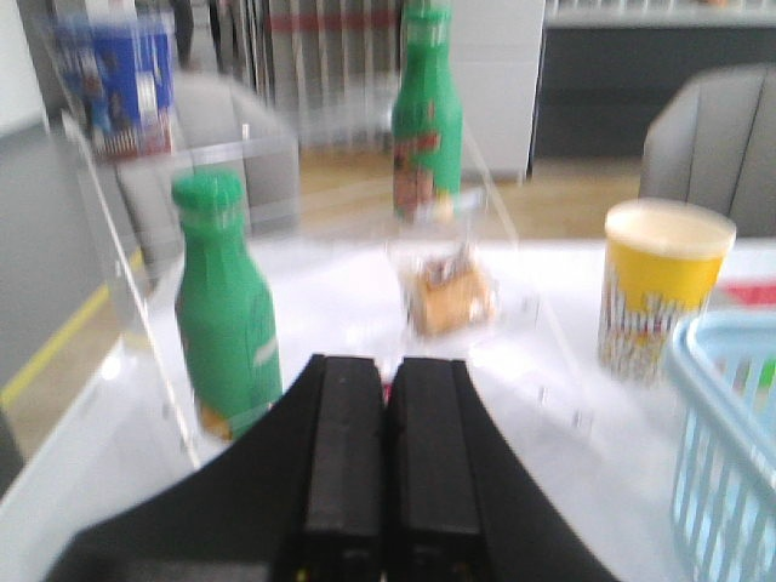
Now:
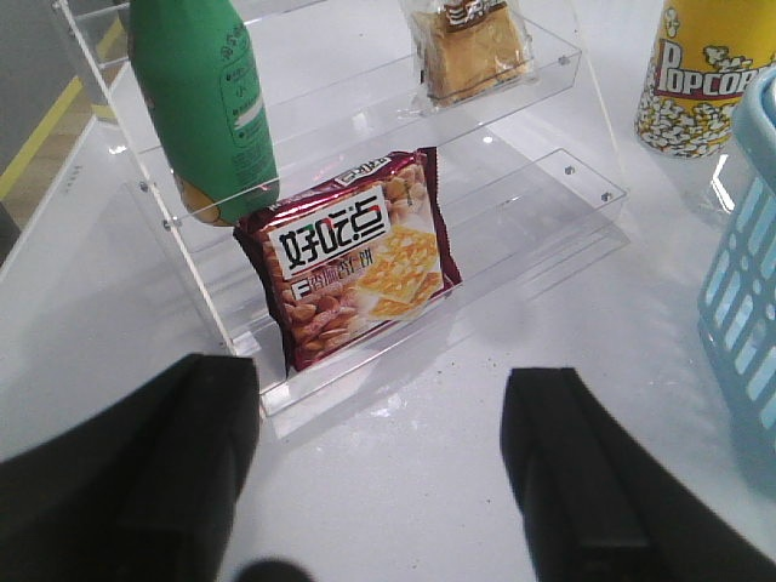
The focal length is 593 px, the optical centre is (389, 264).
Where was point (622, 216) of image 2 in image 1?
[593, 437]
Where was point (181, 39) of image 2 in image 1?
[220, 299]
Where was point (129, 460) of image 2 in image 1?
on the gripper
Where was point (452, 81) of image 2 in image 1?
[433, 323]
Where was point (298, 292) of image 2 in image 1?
hidden
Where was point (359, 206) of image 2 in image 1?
hidden
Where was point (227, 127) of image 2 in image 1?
[248, 364]
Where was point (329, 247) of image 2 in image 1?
hidden
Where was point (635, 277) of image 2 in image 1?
[611, 496]
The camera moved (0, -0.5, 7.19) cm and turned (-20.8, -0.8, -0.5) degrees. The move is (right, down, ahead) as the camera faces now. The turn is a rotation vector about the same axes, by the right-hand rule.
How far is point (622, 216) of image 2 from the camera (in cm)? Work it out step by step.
Match in image 1: (593, 437)
Lens distortion: small
Corrected for the turn = (593, 437) rotated by (20.8, 0.8, 0.5) degrees = (594, 219)
Parallax in x = 594 - 622 = -28 px
Pixels from centre = 594 - 389 = 205 px
Depth = (focal length * move right - pixels from centre * move ahead) / parallax = (593 * 0 - 205 * 7.19) / (-28) = (0 - 1473.95) / (-28) = -1473.95 / (-28) = 52.6 cm
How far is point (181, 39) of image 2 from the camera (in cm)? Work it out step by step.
Match in image 1: (220, 299)
Lens distortion: small
Corrected for the turn = (220, 299) rotated by (20.8, 0.8, 0.5) degrees = (222, 77)
Parallax in x = 222 - 181 = 41 px
Pixels from centre = 222 - 389 = -167 px
Depth = (focal length * move right - pixels from centre * move ahead) / parallax = (593 * 0 - (-167) * 7.19) / 41 = (0 - (-1200.73)) / 41 = 1200.73 / 41 = 29.3 cm
